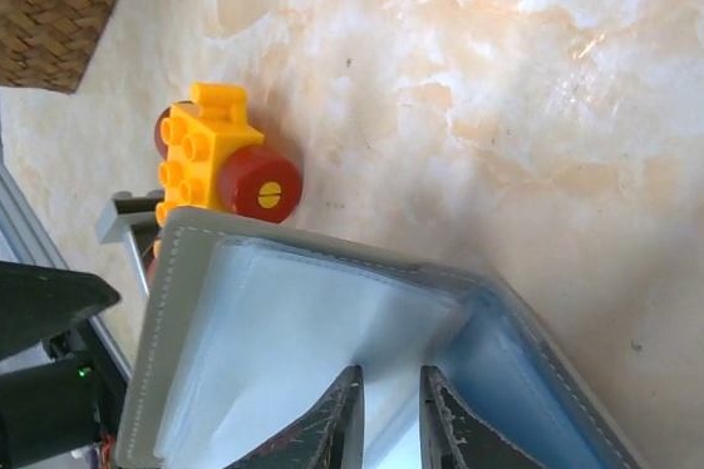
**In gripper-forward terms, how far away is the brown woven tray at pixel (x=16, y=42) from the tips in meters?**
About 0.190 metres.

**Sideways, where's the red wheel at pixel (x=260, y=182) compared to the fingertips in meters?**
0.044 metres to the left.

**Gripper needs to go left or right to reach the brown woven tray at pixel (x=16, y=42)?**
Left.

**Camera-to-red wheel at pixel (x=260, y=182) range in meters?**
About 0.180 metres.

